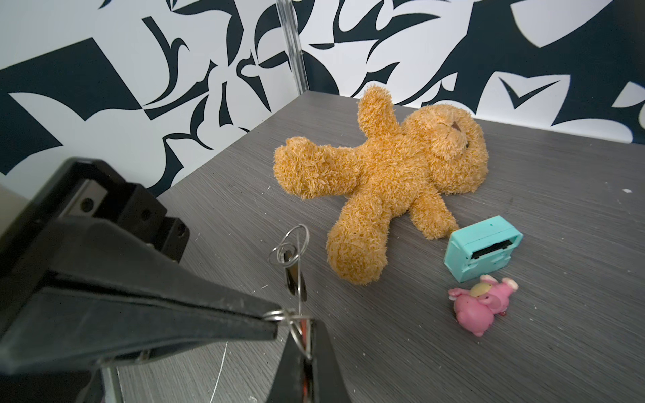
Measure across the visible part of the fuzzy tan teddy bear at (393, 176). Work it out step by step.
Actual size ≈ 19.7 cm
Edges: (358, 120), (432, 239)
Size in pixels = √((432 − 358)² + (239 − 120)²) = 140 px
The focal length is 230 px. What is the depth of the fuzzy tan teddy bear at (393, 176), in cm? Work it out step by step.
Depth = focal length × actual size / size in pixels = 230 × 19.7 / 140 = 32.4 cm
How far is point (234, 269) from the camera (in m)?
0.362
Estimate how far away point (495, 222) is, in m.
0.248
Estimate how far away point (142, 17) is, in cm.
48.1
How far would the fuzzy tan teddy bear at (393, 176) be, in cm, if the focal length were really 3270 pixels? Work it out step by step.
Depth = focal length × actual size / size in pixels = 3270 × 19.7 / 140 = 460.1 cm
